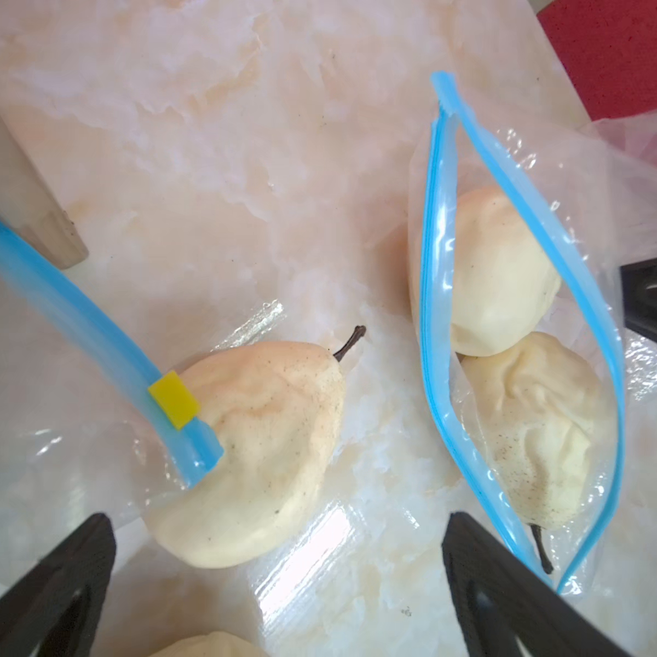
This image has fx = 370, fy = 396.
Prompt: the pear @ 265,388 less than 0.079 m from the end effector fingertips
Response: Yes.

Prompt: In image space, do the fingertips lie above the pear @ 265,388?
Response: No.

